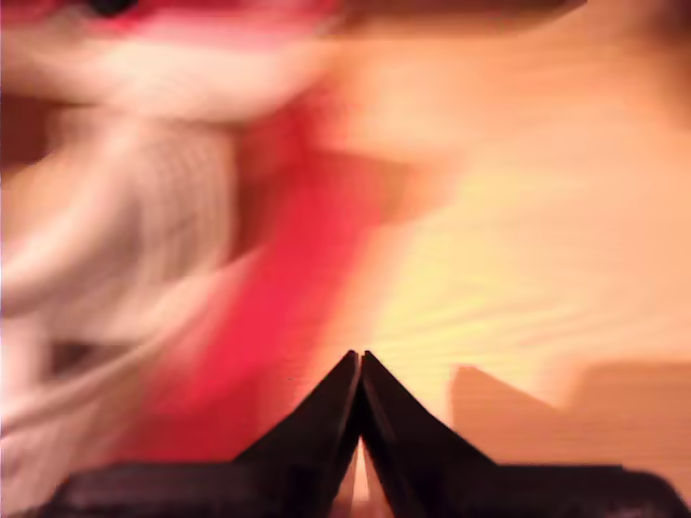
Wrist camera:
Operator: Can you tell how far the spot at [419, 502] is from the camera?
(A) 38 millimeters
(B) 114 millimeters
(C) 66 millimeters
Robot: C
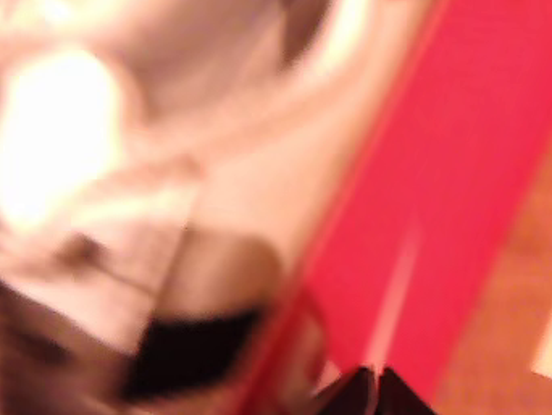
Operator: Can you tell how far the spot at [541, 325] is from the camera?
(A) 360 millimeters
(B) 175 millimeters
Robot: B
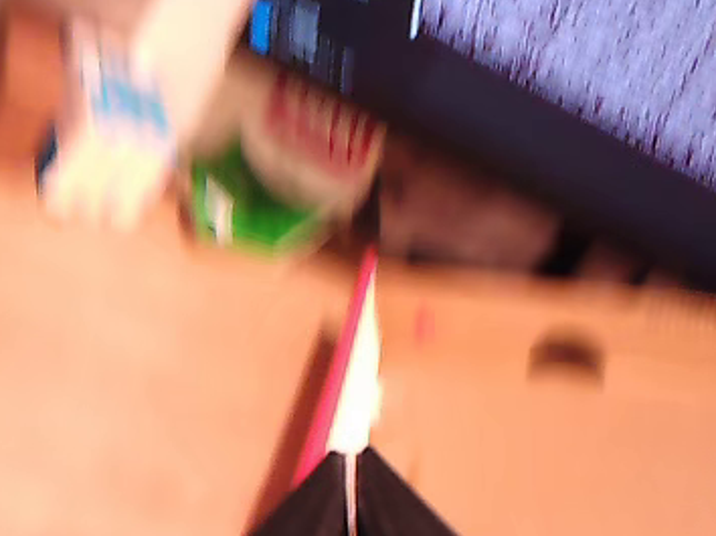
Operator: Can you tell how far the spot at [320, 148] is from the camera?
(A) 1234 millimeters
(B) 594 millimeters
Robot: B
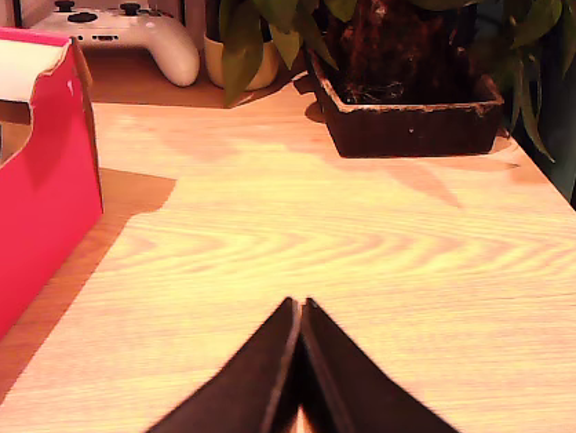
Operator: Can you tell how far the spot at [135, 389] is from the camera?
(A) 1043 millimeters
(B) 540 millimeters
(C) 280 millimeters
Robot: C
